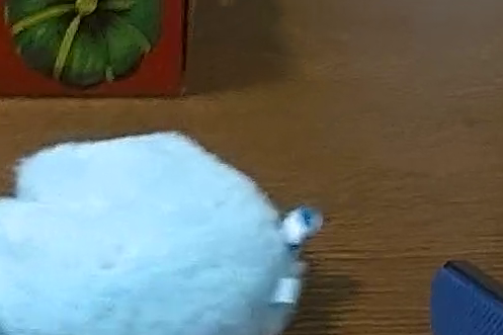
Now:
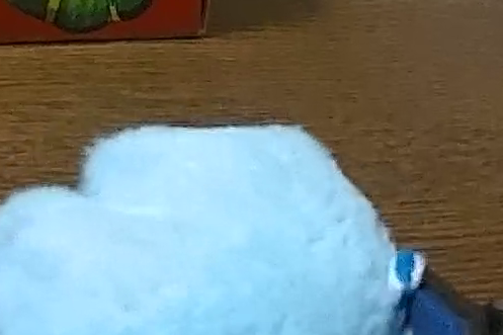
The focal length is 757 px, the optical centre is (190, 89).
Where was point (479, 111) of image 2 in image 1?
[413, 157]
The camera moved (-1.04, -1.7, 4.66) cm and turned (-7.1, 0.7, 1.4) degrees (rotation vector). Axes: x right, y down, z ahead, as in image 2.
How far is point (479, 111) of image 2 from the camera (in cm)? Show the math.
In image 1: (413, 157)
Lens distortion: too large to triangulate
Depth ≈ 21.8 cm
